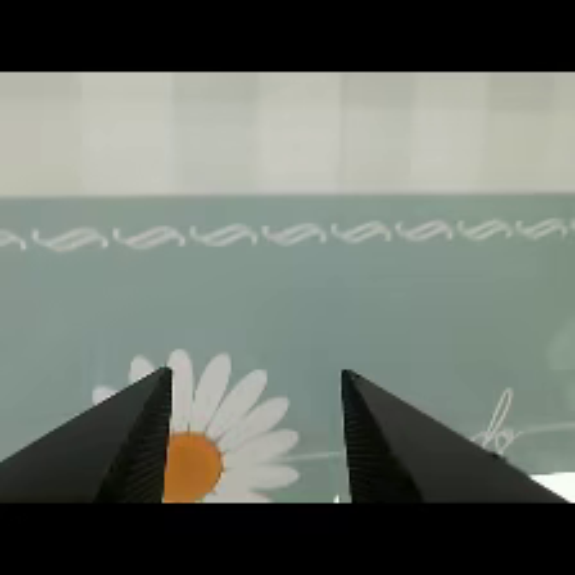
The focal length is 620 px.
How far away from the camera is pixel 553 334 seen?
1.159 ft

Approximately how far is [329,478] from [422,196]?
0.517 feet

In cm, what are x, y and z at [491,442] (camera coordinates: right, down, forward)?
(12.9, 8.4, 35.6)

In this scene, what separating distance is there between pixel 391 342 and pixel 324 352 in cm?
3.7

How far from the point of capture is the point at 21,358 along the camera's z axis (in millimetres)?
281

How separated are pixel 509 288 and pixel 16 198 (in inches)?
10.02

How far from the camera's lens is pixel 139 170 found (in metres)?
0.28

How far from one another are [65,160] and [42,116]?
0.78 inches

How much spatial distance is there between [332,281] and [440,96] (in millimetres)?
106

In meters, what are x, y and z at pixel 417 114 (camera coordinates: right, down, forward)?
(0.073, -0.090, 0.304)

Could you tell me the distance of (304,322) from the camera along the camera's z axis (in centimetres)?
31.2

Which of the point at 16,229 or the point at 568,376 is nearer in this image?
the point at 16,229

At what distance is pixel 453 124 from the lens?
31.0 centimetres

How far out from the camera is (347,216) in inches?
12.07

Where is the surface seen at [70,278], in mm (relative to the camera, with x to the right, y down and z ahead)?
(-89, -9, 279)

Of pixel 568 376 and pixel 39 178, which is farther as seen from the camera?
pixel 568 376

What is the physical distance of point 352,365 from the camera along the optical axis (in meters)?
0.32

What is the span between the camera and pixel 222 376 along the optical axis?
307mm

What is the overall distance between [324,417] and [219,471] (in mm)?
61

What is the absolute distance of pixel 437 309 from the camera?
33.0 cm
